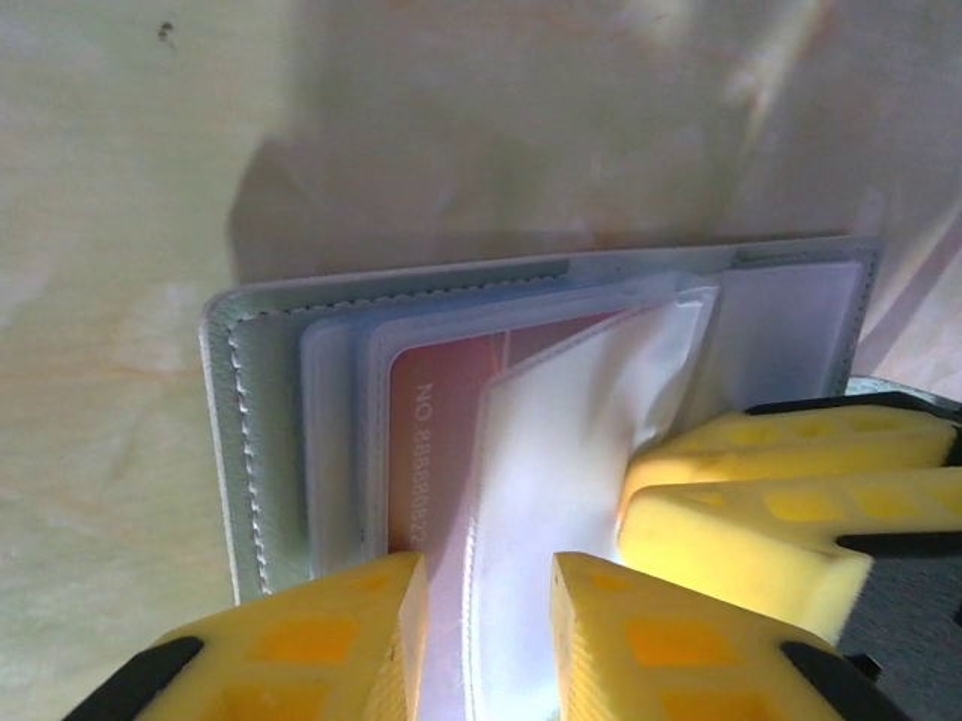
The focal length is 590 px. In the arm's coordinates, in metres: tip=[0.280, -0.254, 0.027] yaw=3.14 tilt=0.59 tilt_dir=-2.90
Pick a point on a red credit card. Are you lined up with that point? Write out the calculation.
Red credit card: pixel (433, 436)
Where the gripper would land: (470, 527)
Offset right in the picture ≈ -0.007 m
Offset up in the picture ≈ 0.020 m
Picture right, in the arm's axes = (cos(yaw), sin(yaw)) = (cos(3.14), sin(3.14)) = (-1.000, 0.002)
Picture up, in the arm's axes = (-sin(yaw), cos(yaw)) = (-0.002, -1.000)
Move = offset right · picture right + offset up · picture up = -0.007 · (-1.000, 0.002) + 0.020 · (-0.002, -1.000) = (0.007, -0.020) m
Target = tip + move = (0.280, -0.254) + (0.007, -0.020) = (0.287, -0.274) m
Length of the move = √(0.007² + (-0.020)²) = 0.021 m
Lined up (within 0.02 m)? 0.021 ≥ 0.02, so no
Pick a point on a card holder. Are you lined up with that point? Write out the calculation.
Card holder: pixel (271, 436)
Where the gripper would land: (470, 527)
Offset right in the picture ≈ -0.028 m
Offset up in the picture ≈ 0.023 m
Picture right, in the arm's axes = (cos(yaw), sin(yaw)) = (cos(3.14), sin(3.14)) = (-1.000, 0.002)
Picture up, in the arm's axes = (-sin(yaw), cos(yaw)) = (-0.002, -1.000)
Move = offset right · picture right + offset up · picture up = -0.028 · (-1.000, 0.002) + 0.023 · (-0.002, -1.000) = (0.028, -0.023) m
Target = tip + move = (0.280, -0.254) + (0.028, -0.023) = (0.308, -0.277) m
Length of the move = √(0.028² + (-0.023)²) = 0.036 m
Lined up (within 0.02 m)? 0.036 ≥ 0.02, so no
